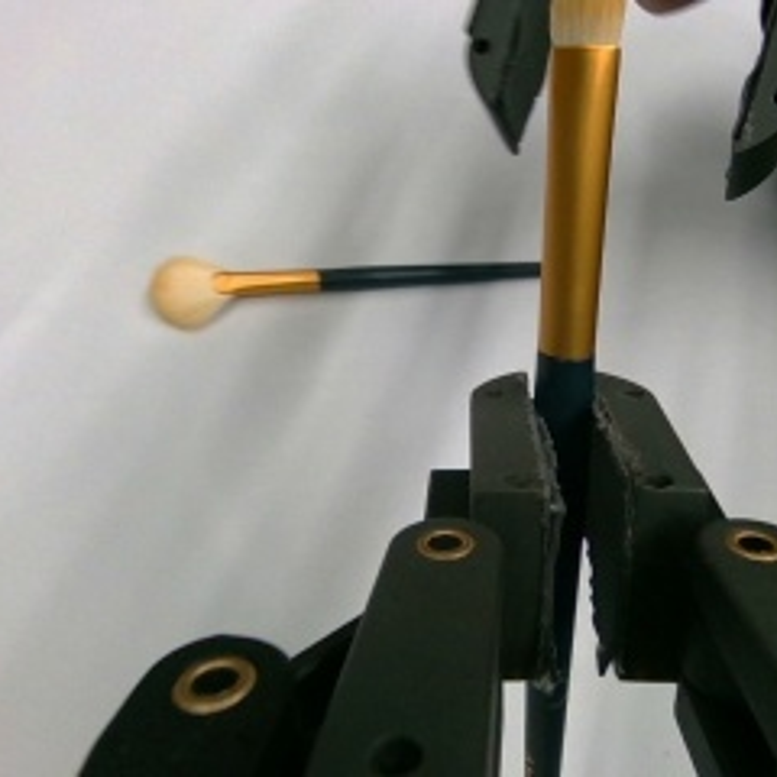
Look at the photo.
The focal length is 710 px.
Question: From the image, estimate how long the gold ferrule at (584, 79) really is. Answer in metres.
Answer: 0.037

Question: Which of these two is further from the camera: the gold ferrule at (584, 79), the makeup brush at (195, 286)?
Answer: makeup brush

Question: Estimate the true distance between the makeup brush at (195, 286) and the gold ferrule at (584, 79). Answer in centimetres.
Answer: 19.3

